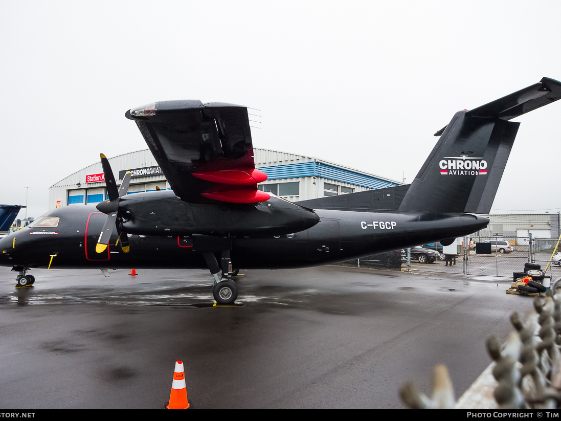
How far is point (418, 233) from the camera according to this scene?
9931 mm

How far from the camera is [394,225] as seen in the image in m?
10.1

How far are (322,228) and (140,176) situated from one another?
2805 cm

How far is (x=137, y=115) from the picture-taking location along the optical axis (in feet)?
21.7

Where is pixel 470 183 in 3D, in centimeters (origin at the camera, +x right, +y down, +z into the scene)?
(587, -82, 1001)

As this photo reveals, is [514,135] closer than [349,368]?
No

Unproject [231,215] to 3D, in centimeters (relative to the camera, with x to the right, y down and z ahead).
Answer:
(-140, 13, 927)

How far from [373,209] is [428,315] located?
3731mm

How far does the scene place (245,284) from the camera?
1332cm

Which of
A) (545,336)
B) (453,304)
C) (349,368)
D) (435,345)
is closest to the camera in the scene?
(545,336)

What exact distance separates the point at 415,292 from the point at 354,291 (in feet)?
7.37

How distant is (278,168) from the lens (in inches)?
1019

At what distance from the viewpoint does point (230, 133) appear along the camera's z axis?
23.8 feet

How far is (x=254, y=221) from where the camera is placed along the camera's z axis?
933 cm

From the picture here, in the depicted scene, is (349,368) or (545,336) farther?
(349,368)

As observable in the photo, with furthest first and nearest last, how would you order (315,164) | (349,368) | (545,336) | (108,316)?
1. (315,164)
2. (108,316)
3. (349,368)
4. (545,336)

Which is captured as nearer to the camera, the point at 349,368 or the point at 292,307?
the point at 349,368

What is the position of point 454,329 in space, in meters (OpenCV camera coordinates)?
(3.88, 2.65, 7.22)

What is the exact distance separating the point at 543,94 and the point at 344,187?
20006 mm

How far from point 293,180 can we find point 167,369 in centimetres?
2084

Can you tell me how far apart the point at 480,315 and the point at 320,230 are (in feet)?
16.0

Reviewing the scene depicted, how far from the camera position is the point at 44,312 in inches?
331

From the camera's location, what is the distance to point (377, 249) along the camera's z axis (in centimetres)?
1024
